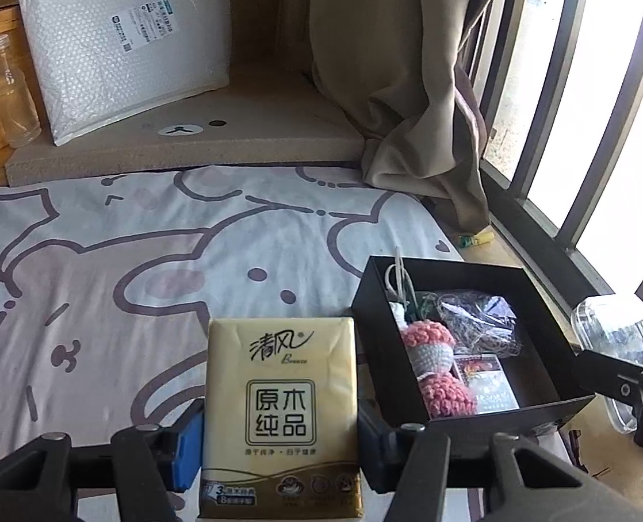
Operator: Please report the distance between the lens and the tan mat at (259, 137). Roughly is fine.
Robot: 0.61 m.
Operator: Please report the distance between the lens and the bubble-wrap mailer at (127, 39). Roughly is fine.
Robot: 0.59 m.
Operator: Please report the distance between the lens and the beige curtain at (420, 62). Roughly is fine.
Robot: 0.61 m.
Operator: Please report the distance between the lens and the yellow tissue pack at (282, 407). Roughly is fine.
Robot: 0.13 m.
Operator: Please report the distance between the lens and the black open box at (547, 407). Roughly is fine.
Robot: 0.32 m.
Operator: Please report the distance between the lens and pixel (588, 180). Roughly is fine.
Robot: 0.48 m.
